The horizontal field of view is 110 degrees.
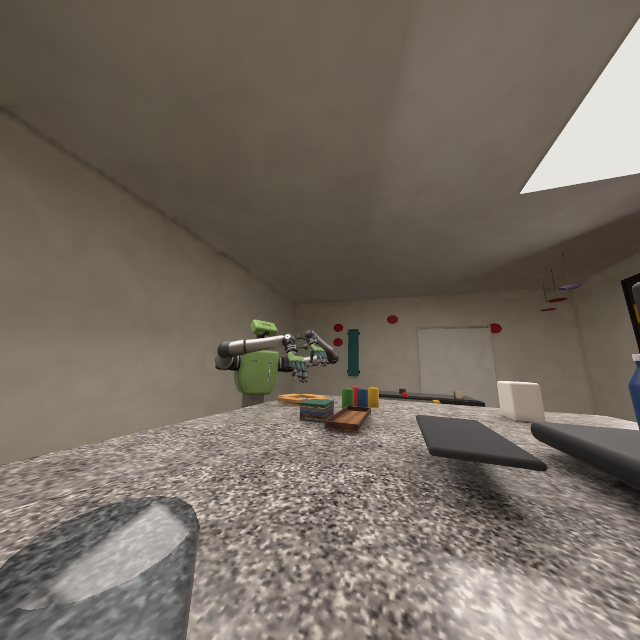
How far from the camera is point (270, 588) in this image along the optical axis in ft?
0.60

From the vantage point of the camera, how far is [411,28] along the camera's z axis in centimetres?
119.4

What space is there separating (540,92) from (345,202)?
1.53 meters

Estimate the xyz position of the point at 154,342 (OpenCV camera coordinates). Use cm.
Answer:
(-193.4, 26.3, 262.5)

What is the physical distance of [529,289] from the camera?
472.6 centimetres

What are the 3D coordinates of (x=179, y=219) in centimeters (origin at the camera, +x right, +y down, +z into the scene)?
(-177.7, -127.1, 284.0)

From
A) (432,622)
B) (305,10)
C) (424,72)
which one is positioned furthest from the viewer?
(424,72)

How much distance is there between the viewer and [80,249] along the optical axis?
6.673 ft

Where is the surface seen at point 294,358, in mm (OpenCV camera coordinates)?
(-122, 184, 1075)

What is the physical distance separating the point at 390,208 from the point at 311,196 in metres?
0.89

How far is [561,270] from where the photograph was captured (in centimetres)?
384.1

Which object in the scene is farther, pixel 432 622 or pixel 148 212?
pixel 148 212

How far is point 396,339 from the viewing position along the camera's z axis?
211.29 inches

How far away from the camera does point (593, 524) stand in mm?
277

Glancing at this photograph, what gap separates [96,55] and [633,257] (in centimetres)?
626.0

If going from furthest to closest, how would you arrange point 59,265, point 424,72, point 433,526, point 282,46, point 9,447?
point 59,265 > point 9,447 > point 424,72 > point 282,46 > point 433,526

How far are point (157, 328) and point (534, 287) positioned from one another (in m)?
6.68

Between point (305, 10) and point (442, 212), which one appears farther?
point (442, 212)

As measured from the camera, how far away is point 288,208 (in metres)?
2.58

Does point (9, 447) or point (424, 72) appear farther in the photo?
point (9, 447)

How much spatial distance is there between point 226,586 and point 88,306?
9.238 feet

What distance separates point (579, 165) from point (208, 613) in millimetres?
3267

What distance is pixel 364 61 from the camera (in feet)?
4.36
